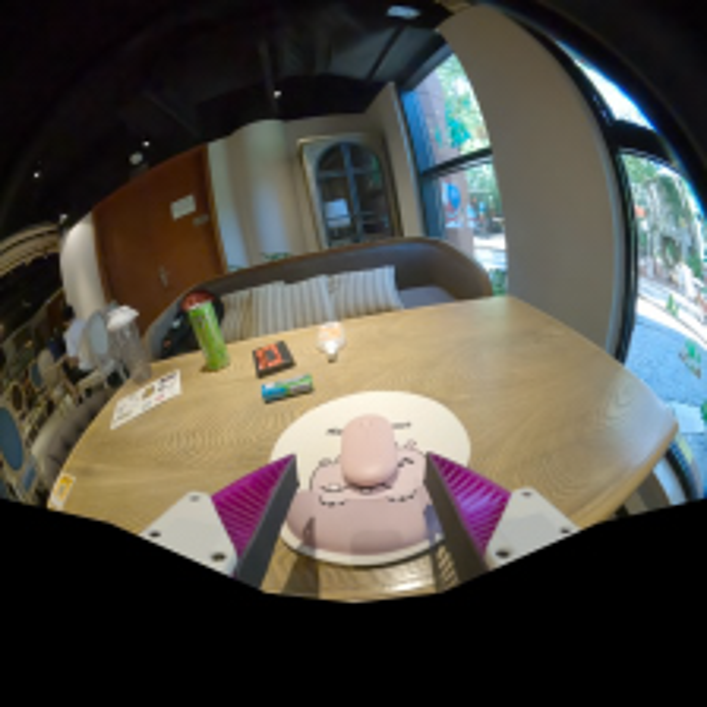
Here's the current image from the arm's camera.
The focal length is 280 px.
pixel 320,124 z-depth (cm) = 233.5
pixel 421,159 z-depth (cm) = 189.1
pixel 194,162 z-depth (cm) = 222.4
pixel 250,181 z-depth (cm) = 243.0
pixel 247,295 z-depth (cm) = 148.4
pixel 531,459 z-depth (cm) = 23.5
